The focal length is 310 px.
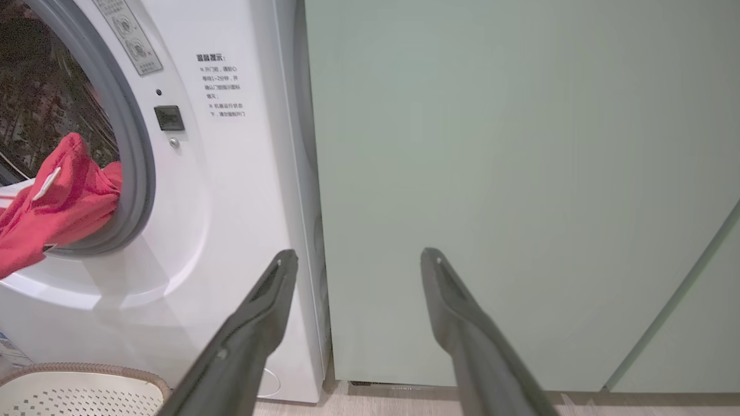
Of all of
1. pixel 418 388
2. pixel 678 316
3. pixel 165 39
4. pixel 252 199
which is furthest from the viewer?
pixel 418 388

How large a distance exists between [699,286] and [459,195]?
0.330 m

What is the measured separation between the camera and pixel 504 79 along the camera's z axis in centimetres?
26.1

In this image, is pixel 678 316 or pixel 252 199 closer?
pixel 252 199

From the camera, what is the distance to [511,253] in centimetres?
34.6

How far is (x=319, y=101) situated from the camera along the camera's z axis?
27.2cm

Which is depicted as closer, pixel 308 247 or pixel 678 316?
pixel 308 247

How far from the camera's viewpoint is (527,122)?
277 millimetres

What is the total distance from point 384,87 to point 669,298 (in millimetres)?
428

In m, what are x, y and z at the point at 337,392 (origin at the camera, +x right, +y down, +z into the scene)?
(-0.062, 0.347, 0.554)

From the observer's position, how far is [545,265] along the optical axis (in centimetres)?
35.1

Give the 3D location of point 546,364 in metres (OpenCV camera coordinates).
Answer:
(0.260, 0.229, 0.442)

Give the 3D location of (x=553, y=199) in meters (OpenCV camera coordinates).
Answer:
(0.181, -0.008, 0.312)

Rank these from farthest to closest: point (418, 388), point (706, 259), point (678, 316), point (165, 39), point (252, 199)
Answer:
point (418, 388) > point (678, 316) > point (706, 259) > point (252, 199) > point (165, 39)

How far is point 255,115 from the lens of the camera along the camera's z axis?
0.266m

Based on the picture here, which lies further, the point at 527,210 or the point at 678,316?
the point at 678,316

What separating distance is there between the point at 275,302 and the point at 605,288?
1.387 feet

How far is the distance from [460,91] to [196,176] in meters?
0.266

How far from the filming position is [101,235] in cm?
36.7

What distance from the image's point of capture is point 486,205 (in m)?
0.317

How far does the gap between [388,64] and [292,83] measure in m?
0.082

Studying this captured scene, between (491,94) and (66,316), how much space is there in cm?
62.4

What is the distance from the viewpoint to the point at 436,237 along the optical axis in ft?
1.105
